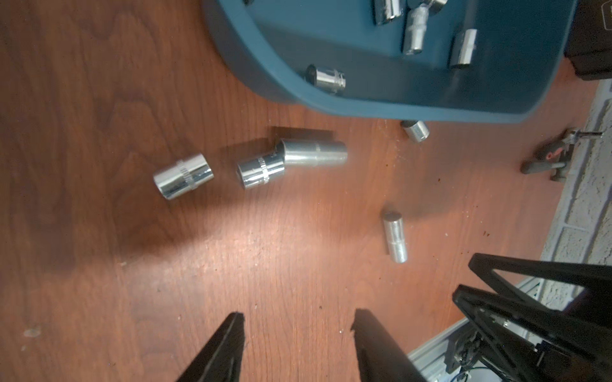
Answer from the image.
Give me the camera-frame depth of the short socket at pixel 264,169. 12.2 centimeters
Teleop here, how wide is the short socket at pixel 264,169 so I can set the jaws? 1.4 centimeters
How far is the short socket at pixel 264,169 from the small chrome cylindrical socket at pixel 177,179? 4.4 centimeters
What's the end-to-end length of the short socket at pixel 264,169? 2.6 centimeters
